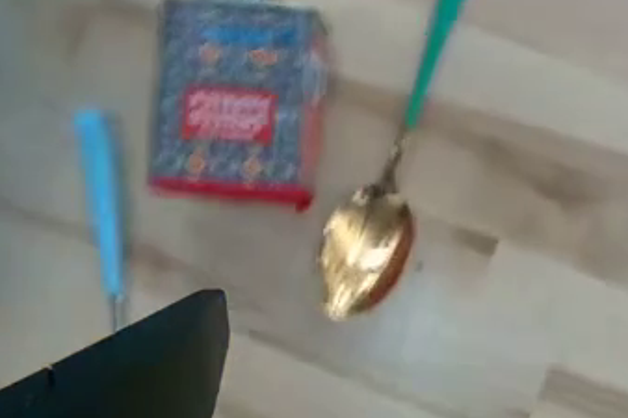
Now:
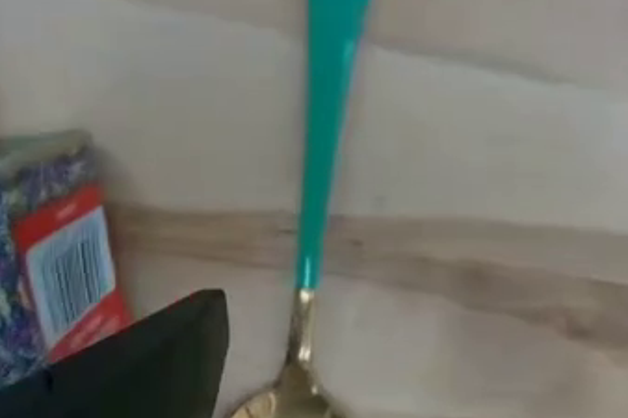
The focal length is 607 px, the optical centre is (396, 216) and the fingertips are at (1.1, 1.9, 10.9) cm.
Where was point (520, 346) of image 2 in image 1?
[511, 191]
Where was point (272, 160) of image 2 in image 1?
[404, 65]
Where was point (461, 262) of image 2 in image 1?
[488, 137]
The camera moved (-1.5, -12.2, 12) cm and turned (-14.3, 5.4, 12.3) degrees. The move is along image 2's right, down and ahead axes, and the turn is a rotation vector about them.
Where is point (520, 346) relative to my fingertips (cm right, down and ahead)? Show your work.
Same point in image 1: (511, 191)
Lens distortion: small
With the camera's turn undone = (511, 191) rotated by (14.3, -5.4, -12.3) degrees = (432, 18)
Shift in y = 18 − 346 = -328 px
Pixels from centre = 18 − 216 = -198 px
Depth = (focal length × move down − pixels from centre × move ahead) / shift = (607 × (-12.2) − (-198) × 12) / (-328) = (-7405.4 − (-2376)) / (-328) = -5029.4 / (-328) = 15.3 cm
Right of the camera = (x − centre x) × depth / focal length = (520 − 396) × 15.3 / 607 = 3.1 cm
Down from the camera = (y − centre y) × depth / focal length = (346 − 216) × 15.3 / 607 = 3.3 cm
Offset = (right, down, depth) − fingertips = (3.1, 3.3, 15.3) − (1.1, 1.9, 10.9) = (2.0, 1.4, 4.4) cm
Between the fingers? no
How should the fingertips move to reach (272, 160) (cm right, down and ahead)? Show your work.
Same point in image 1: (404, 65)
Lens distortion: small
With the camera's turn undone = (404, 65) rotated by (14.3, -5.4, -12.3) degrees = (291, -102)
Shift in y = -102 − 160 = -262 px
Pixels from centre = -102 − 216 = -318 px
Depth = (focal length × move down − pixels from centre × move ahead) / shift = (607 × (-12.2) − (-318) × 12) / (-262) = (-7405.4 − (-3816)) / (-262) = -3589.4 / (-262) = 13.7 cm
Right of the camera = (x − centre x) × depth / focal length = (272 − 396) × 13.7 / 607 = -2.8 cm
Down from the camera = (y − centre y) × depth / focal length = (160 − 216) × 13.7 / 607 = -1.3 cm
Offset = (right, down, depth) − fingertips = (-2.8, -1.3, 13.7) − (1.1, 1.9, 10.9) = (-3.9, -3.2, 2.8) cm
Between the fingers? no
